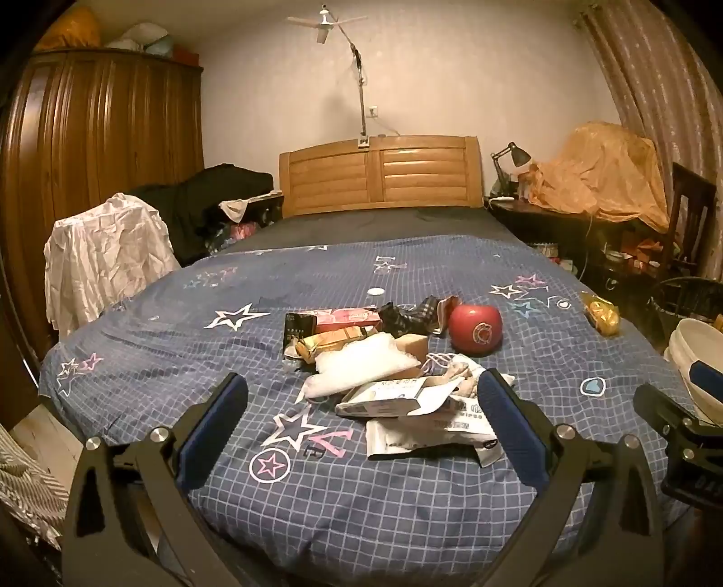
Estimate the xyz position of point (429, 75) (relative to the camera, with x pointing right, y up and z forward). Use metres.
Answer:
(0.481, 1.635, 1.506)

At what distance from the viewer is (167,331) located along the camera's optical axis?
492 mm

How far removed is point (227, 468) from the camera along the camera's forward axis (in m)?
0.209

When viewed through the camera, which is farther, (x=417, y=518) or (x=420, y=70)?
(x=420, y=70)

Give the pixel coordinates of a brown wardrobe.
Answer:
[91,136]

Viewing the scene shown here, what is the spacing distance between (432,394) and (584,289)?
0.560 metres

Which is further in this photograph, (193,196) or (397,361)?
(193,196)

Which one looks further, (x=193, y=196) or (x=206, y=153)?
(x=206, y=153)

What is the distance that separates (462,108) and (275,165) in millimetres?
1513

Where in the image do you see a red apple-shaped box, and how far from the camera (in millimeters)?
(476, 328), 350 millimeters

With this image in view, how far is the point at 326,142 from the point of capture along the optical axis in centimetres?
185.2

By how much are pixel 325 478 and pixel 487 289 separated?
0.494 metres

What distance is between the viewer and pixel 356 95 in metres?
1.661

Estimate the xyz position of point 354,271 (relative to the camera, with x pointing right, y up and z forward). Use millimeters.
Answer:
(-26, 76, 776)

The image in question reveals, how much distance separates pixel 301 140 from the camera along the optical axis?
1870 mm

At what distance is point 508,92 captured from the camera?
142.6 centimetres

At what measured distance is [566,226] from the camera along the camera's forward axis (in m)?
1.142

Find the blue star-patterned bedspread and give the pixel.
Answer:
(344, 497)

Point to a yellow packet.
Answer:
[600,313]

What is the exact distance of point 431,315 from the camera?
409 mm

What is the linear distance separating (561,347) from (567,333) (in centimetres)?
4.5
